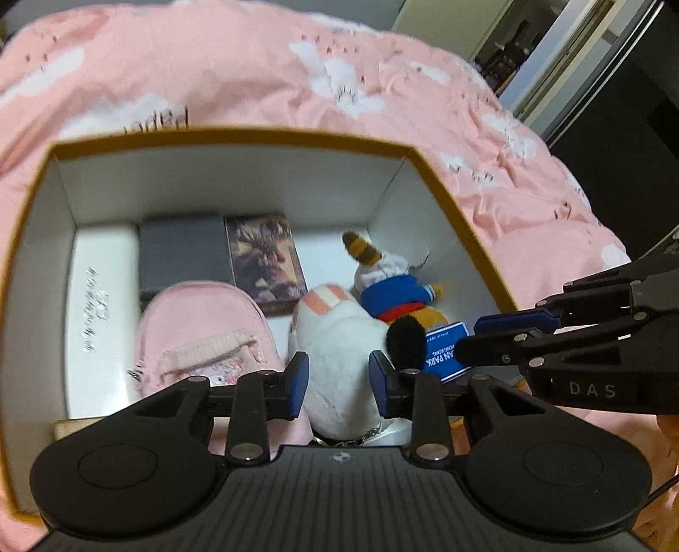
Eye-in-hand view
> Guess how far the blue shirt at <394, 297> is from the lens. (Unit: inches) Round it.
Approx. 9 inches.
> What's the spatial distance between the white box at <102, 297> and the picture-printed box at <267, 260> (inches)? Round it.
Approx. 5 inches.
> Let me know the depth of the white box at <102, 297>. (Unit: inches) Round it.
Approx. 7 inches.
> how about the grey box at <182, 255>, is it farther than 5 inches from the camera
Write 1 for yes and 0 for no.
1
> From this vantage point, how far off is the pink pouch at <199, 322> (inches)? Round it.
Approx. 7 inches.
> Pixel <396, 213> vs the white plush at <340, 336>: how much deeper into the scene is the first (inches)? Round it.
Approx. 5 inches.
> What's the distance from my viewpoint to the picture-printed box at <267, 260> (inches)? Round it.
Approx. 10 inches.
> From the camera, how far is pixel <317, 108> (inches)? Round it.
Approx. 13 inches.
